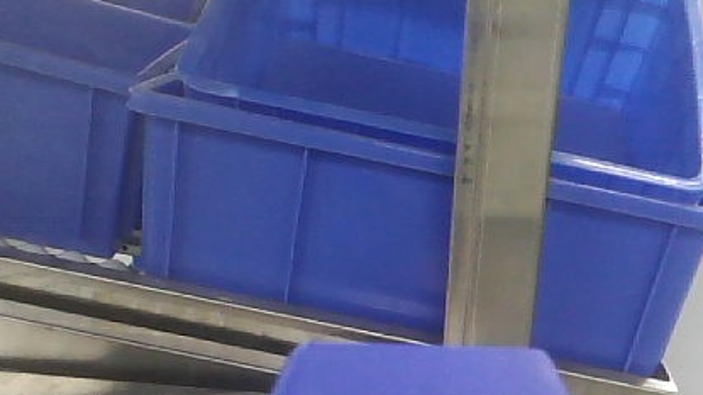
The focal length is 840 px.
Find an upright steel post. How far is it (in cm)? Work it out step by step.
Location: (515, 121)
Opposite edges: (458, 134), (552, 142)
Size in the image = √((552 - 458)² + (142 - 134)²) = 94 px
True size ≈ 6.3 cm
Distance from the camera = focal length · true size / size in the image = 840 · 6.3 / 94 = 56.3 cm
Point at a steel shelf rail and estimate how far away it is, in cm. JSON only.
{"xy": [212, 331], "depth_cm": 68.4}
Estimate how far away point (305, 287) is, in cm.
69.2
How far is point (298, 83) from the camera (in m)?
0.909
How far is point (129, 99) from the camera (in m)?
0.635
